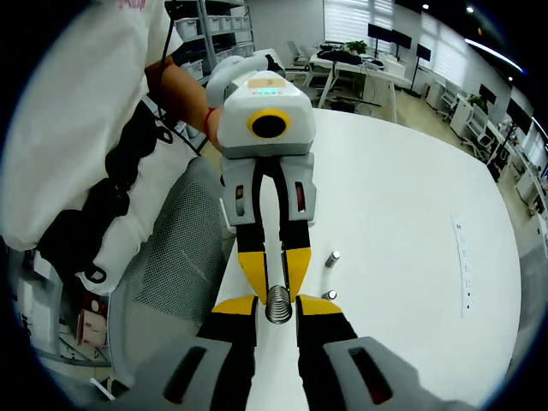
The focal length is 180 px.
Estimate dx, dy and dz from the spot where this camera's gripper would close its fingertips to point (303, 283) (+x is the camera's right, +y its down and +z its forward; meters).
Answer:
(0.043, 0.070, 0.183)

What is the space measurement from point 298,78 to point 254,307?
3.877 meters

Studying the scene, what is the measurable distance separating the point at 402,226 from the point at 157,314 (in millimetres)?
536

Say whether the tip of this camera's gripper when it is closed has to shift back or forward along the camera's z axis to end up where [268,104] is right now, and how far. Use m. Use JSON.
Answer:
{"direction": "back", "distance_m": 0.027}

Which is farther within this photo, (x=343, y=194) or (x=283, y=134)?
(x=343, y=194)

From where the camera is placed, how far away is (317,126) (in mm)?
576

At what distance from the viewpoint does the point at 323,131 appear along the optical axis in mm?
556

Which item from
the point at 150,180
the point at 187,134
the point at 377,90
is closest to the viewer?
the point at 150,180

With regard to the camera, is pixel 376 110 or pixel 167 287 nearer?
pixel 167 287

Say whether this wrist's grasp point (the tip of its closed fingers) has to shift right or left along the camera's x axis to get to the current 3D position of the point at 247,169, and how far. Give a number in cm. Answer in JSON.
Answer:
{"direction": "left", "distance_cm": 3.0}

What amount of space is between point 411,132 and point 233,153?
2.610 feet

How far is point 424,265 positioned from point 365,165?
12.25 inches

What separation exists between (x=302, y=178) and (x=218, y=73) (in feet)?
0.373

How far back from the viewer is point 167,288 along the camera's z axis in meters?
0.261

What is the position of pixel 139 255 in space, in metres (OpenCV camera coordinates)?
(-0.226, 0.072, 0.224)

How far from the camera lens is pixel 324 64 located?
1405 millimetres

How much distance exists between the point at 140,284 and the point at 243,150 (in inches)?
10.91

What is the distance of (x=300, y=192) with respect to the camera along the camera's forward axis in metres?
0.153

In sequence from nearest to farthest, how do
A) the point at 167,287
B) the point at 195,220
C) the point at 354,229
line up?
the point at 167,287 < the point at 195,220 < the point at 354,229

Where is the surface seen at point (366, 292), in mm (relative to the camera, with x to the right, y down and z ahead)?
(166, 152, 286)

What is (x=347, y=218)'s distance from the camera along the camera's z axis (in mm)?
374

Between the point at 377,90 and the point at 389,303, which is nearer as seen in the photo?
the point at 389,303

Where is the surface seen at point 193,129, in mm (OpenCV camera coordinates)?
(-872, -857, 1598)

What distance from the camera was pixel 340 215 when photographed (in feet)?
1.247

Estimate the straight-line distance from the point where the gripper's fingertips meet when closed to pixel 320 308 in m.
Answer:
0.045

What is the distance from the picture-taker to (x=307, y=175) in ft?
0.509

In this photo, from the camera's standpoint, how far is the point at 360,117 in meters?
0.610
